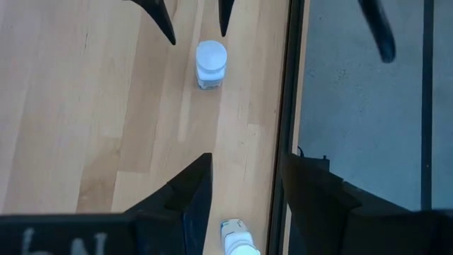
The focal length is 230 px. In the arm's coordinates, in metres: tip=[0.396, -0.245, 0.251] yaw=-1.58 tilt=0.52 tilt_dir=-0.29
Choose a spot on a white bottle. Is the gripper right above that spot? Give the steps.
White bottle: pixel (211, 55)
Going straight down, the gripper lands at: (208, 158)
Gap right in the picture: about -0.005 m
Gap up in the picture: about 0.130 m
Picture right, in the arm's axes = (cos(yaw), sin(yaw)) = (cos(-1.58), sin(-1.58)) = (-0.009, -1.000)
Picture up, in the arm's axes = (-sin(yaw), cos(yaw)) = (1.000, -0.009)
Move = gap right * picture right + gap up * picture up = -0.005 * (-0.009, -1.000) + 0.130 * (1.000, -0.009) = (0.130, 0.004) m
Goal = tip + move = (0.396, -0.245) + (0.130, 0.004) = (0.526, -0.241) m
Length of the move = sqrt(0.130^2 + 0.004^2) = 0.130 m
Lined up (within 0.02 m)? 0.130 >= 0.02, so no
